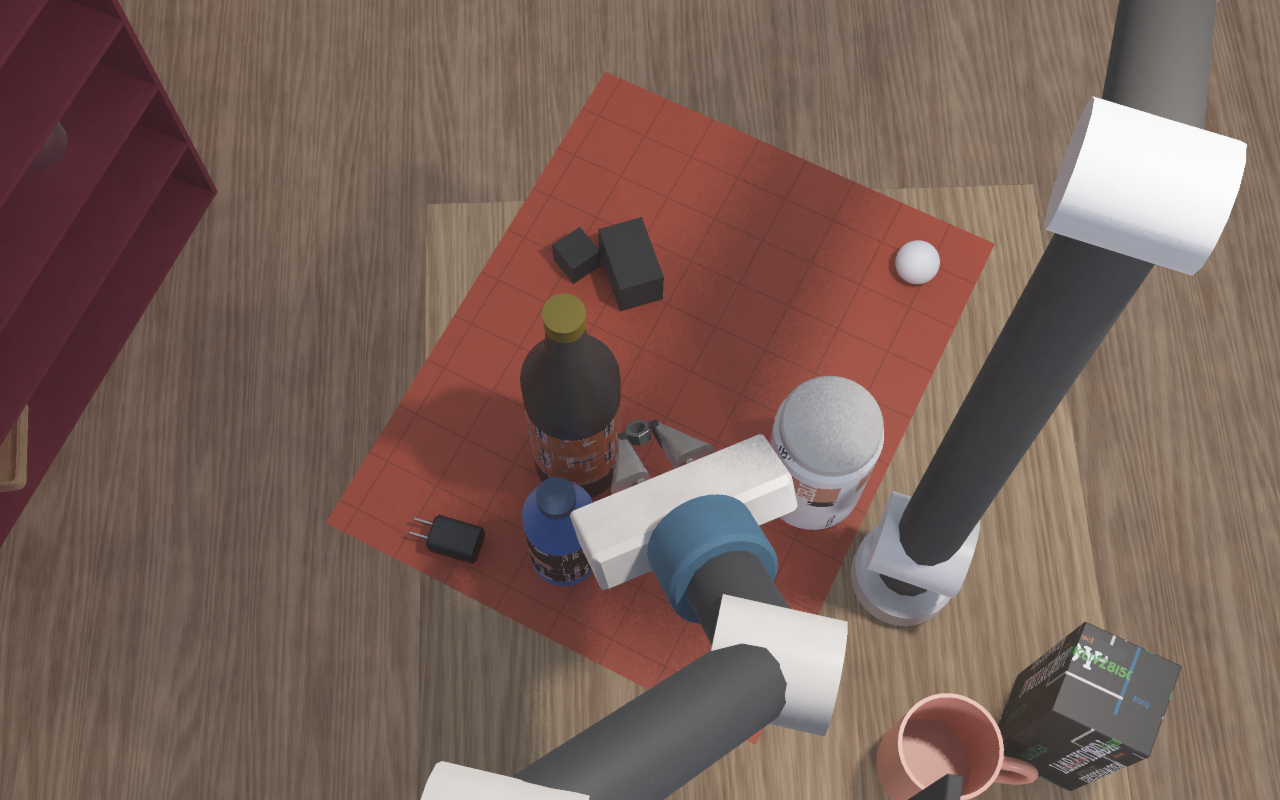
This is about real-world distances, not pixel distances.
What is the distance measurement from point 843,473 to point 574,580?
0.25 metres

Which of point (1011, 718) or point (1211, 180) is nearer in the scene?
point (1211, 180)

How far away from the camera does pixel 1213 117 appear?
2.42m

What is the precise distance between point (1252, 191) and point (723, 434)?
146.2 cm

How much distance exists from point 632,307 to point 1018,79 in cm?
135.8

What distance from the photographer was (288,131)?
2.40m

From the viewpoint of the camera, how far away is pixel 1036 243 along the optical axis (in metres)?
1.37

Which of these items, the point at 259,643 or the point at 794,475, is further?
the point at 259,643

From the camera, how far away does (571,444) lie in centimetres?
114.0

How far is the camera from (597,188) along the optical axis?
4.545 ft

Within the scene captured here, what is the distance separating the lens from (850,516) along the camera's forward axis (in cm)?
126.8

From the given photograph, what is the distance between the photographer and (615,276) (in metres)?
1.30

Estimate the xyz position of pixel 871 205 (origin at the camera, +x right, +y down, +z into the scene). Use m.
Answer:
(0.218, -0.183, 1.380)

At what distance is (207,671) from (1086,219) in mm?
1689

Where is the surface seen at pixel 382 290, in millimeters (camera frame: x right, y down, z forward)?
(-403, -171, 2298)

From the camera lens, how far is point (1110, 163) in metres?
0.66

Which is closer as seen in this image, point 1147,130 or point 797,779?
point 1147,130

